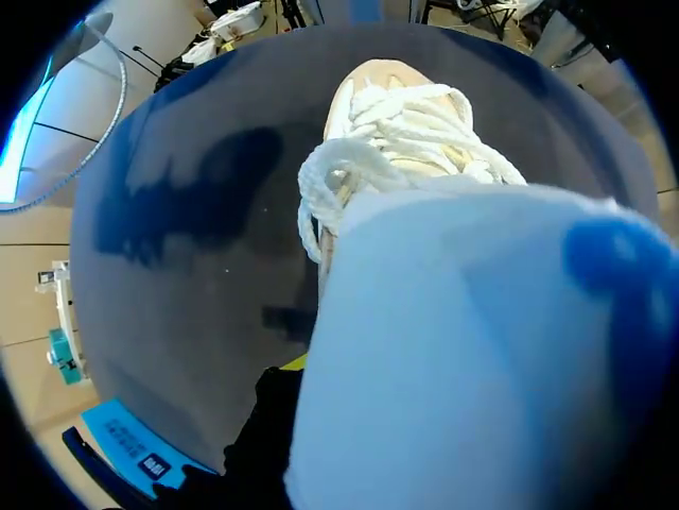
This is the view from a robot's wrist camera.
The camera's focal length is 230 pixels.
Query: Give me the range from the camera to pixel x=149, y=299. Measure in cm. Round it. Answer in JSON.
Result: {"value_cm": 20}
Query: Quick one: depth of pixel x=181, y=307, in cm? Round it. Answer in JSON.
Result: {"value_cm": 19}
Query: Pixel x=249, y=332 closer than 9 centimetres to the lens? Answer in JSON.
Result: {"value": false}
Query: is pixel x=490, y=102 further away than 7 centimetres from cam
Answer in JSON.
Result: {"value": true}
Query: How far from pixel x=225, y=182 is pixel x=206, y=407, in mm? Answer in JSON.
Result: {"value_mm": 250}
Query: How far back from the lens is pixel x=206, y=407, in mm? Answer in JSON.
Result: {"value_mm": 188}
